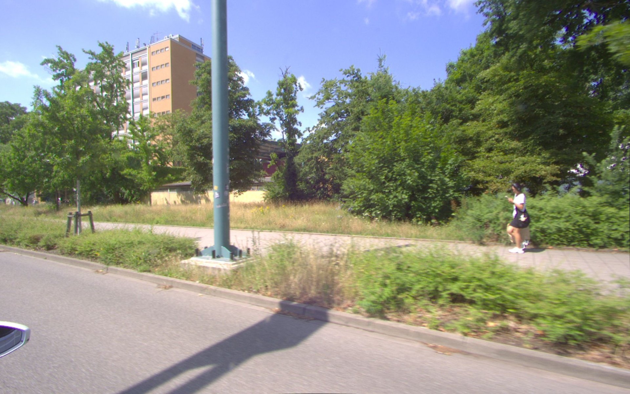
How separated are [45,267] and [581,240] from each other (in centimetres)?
1318

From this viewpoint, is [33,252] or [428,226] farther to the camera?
[428,226]

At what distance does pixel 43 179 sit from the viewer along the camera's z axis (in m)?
31.6

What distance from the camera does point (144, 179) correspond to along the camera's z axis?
26.8m

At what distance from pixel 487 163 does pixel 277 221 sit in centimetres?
1156

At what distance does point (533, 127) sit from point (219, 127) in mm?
16801

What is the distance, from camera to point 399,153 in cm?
1362

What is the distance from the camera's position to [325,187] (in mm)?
26770

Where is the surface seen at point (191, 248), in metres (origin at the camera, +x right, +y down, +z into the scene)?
(-3.24, 1.13, 8.44)

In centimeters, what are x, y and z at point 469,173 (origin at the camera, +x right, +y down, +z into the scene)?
(865, -159, 1807)

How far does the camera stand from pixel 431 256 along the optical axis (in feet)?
16.0

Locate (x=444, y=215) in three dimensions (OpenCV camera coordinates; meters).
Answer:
(5.48, 0.49, 13.67)

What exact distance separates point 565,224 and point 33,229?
16.3 m

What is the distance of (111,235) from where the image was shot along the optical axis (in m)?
8.49

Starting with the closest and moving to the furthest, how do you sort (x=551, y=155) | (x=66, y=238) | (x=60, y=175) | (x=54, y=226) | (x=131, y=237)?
(x=131, y=237) < (x=66, y=238) < (x=54, y=226) < (x=551, y=155) < (x=60, y=175)

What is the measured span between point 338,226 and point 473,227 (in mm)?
4745

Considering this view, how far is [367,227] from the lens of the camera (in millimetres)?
11733

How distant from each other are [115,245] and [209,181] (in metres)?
15.9

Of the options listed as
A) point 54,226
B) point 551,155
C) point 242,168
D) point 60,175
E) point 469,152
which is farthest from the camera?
point 60,175

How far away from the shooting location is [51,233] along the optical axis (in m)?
10.7

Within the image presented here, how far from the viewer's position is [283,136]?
26.8m

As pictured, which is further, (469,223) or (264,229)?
(264,229)

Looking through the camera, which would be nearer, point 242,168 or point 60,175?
point 242,168
